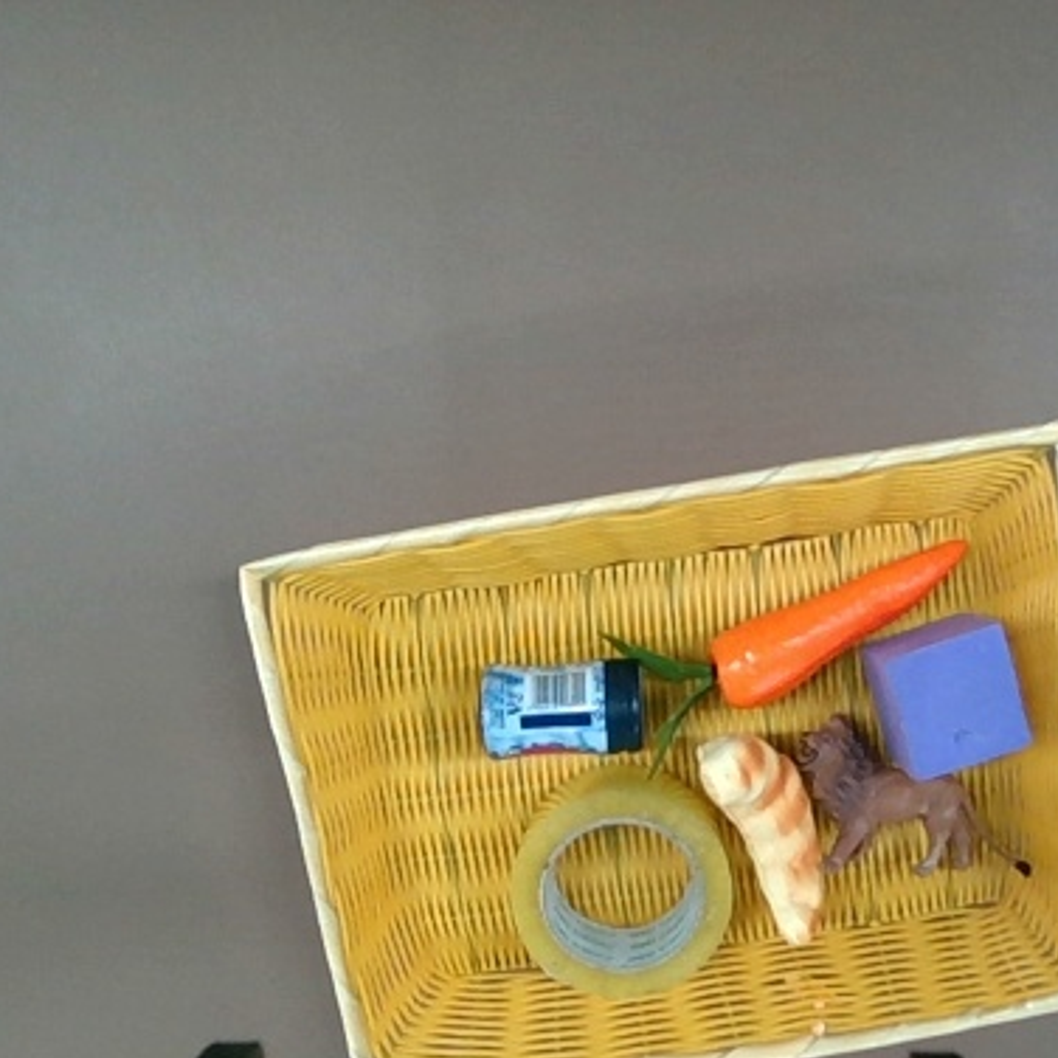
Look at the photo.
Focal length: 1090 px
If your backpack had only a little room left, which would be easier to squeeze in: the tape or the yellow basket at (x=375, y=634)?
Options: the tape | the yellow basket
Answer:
the tape
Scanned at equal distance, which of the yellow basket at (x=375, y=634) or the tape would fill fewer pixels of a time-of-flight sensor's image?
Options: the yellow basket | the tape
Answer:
the tape
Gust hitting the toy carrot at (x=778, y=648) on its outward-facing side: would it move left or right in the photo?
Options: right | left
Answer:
left
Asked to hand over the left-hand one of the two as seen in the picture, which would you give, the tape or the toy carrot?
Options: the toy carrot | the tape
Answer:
the tape
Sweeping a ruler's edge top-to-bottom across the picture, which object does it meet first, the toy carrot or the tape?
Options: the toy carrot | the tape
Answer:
the toy carrot
